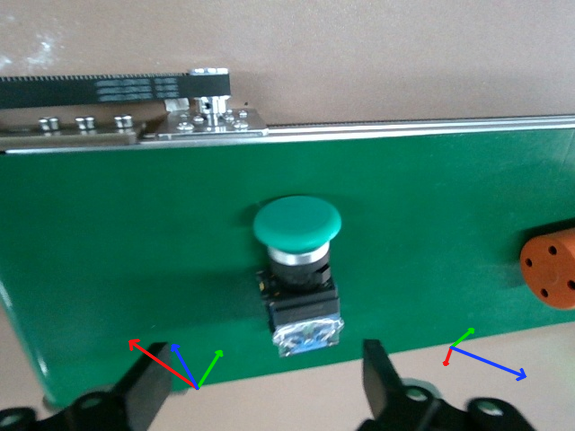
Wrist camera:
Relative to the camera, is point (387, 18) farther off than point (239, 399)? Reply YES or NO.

NO.

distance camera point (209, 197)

It's 16.2 cm away.

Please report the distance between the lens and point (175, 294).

Around 18.0 cm.

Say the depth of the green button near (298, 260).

Looks like 16.4 cm.

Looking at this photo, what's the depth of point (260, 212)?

Maybe 16.7 cm.

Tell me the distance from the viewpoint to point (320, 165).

16.6 cm.

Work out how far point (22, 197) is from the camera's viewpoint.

It's roughly 14.6 cm from the lens.

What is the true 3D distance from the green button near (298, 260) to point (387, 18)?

15.7 cm or so.

